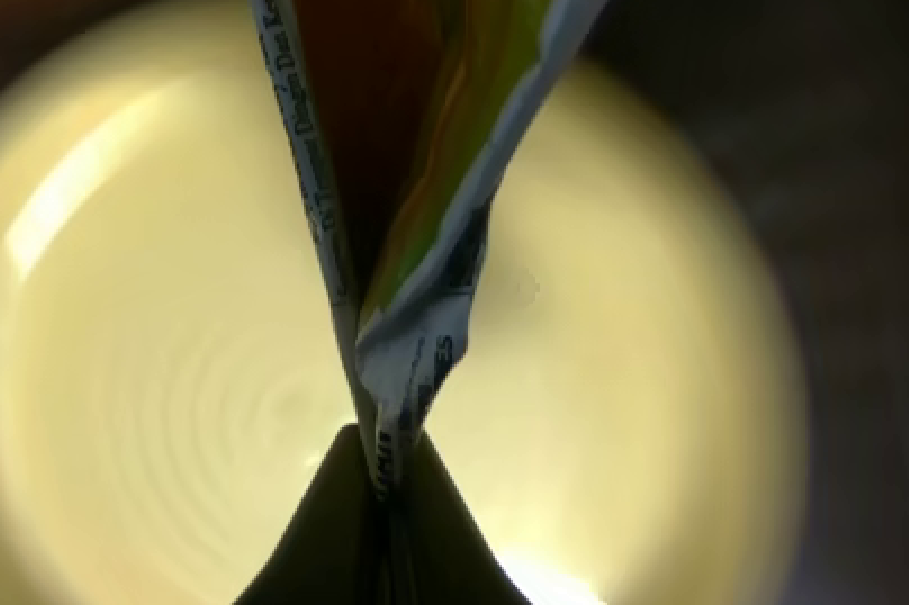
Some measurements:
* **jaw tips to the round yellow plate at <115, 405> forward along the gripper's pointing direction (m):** 0.059
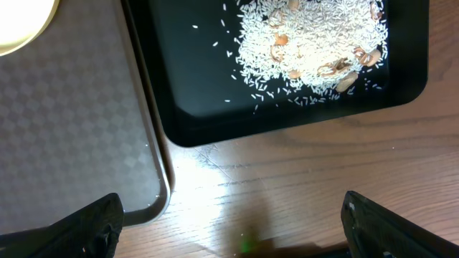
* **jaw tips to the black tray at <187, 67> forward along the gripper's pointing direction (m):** 0.190
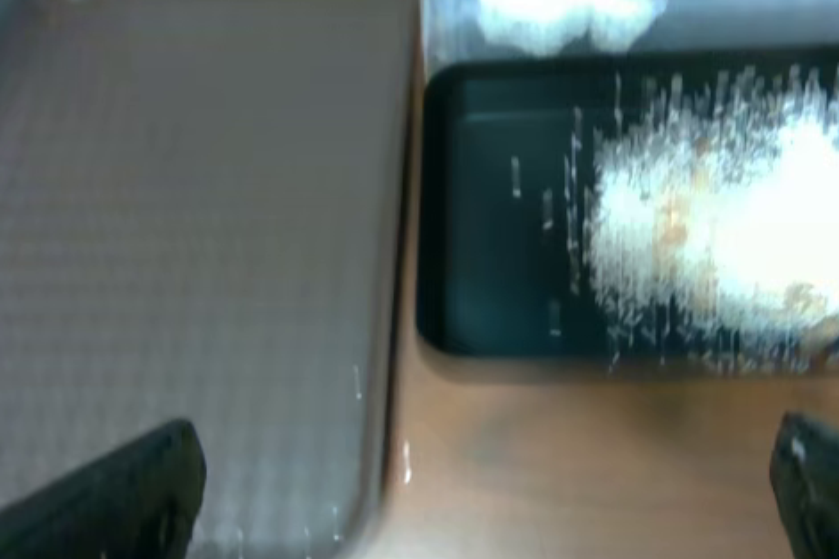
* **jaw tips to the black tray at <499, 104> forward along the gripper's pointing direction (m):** 0.297
